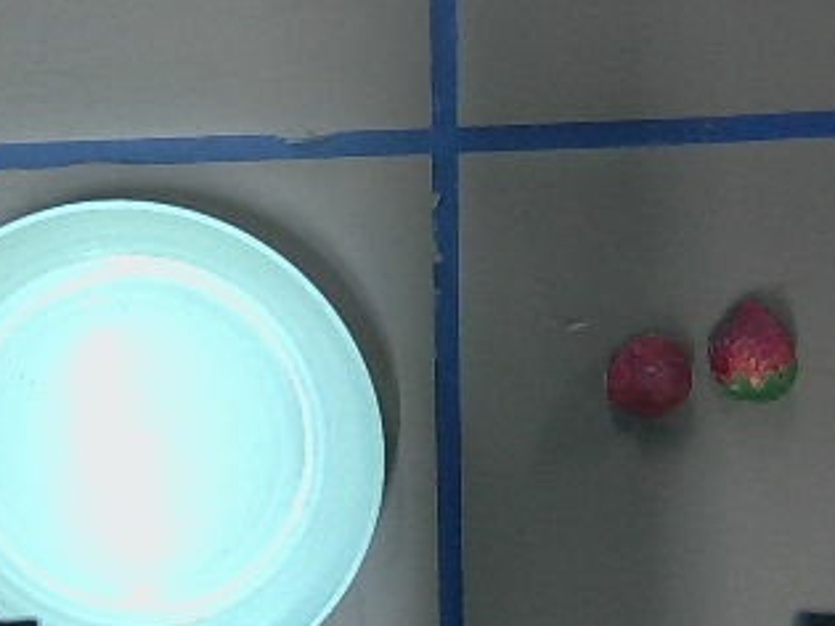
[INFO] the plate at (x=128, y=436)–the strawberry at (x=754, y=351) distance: 239 millimeters
